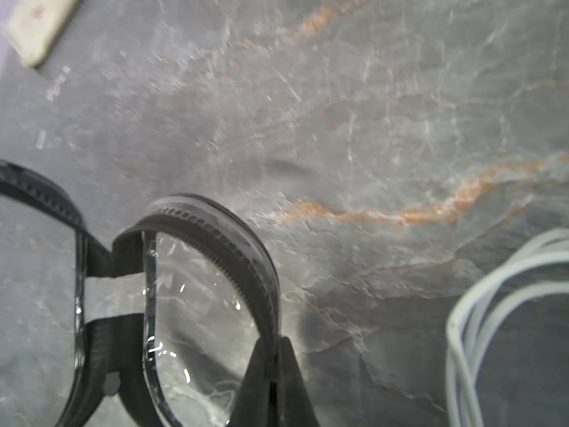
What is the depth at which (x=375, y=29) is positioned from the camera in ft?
0.420

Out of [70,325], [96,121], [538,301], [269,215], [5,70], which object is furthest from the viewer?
[5,70]

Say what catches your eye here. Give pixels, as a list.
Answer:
- coiled white cable (531, 304)

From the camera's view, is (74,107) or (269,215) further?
(74,107)

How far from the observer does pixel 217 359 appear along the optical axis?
0.127 metres

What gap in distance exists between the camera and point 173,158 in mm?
163

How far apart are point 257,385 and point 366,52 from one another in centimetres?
14.0

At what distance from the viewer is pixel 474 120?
0.106 meters

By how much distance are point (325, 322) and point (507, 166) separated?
0.298 feet

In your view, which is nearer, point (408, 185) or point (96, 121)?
point (408, 185)

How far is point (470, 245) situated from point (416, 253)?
0.059ft

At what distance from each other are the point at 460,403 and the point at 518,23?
0.138 m

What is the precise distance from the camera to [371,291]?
10.8cm

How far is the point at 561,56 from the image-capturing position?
10.0 centimetres

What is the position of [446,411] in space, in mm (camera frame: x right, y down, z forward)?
(57, 65, 94)

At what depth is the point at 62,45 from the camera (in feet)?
0.810

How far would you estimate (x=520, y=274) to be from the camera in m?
0.094

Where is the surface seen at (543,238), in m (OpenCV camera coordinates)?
(0.089, 0.008, 0.093)
